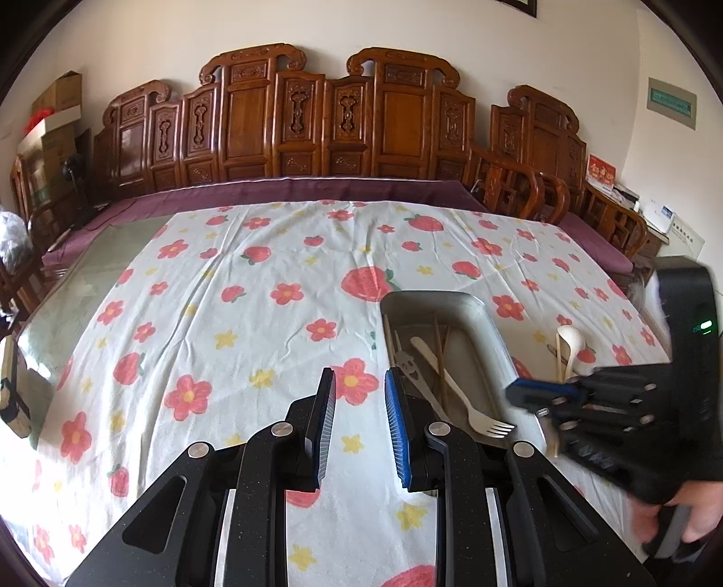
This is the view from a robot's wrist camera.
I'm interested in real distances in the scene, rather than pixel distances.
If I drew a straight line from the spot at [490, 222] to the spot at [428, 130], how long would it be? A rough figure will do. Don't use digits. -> Seven hundred forty-three millimetres
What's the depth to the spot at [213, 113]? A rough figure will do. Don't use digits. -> Nine hundred twenty-four millimetres
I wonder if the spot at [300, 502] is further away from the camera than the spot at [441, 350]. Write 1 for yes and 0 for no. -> 0
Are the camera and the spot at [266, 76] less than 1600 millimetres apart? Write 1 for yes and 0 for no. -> 1
